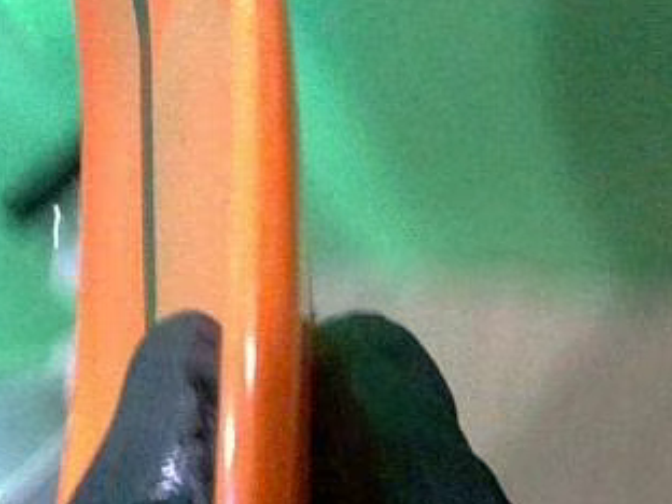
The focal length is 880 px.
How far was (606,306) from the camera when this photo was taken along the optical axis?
0.37 metres

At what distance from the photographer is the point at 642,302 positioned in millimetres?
359

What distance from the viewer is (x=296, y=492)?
0.203 feet

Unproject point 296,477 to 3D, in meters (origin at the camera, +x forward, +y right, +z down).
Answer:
(0.062, -0.003, 0.016)

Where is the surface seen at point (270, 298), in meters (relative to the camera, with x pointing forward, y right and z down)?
(0.063, -0.005, 0.003)

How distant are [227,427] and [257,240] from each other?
1.4 centimetres

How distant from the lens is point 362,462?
66 mm

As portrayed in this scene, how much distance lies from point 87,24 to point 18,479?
299 mm

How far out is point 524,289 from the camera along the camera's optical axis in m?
0.40

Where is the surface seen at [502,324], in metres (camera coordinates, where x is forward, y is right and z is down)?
(0.406, 0.073, 0.033)

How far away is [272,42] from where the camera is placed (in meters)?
0.07

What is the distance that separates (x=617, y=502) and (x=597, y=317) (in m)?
0.10

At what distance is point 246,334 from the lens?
0.06 metres

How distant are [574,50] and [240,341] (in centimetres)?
23.0

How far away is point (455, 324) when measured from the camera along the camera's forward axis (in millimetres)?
429

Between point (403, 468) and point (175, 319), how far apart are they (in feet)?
0.08

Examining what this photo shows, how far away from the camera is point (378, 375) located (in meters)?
0.07
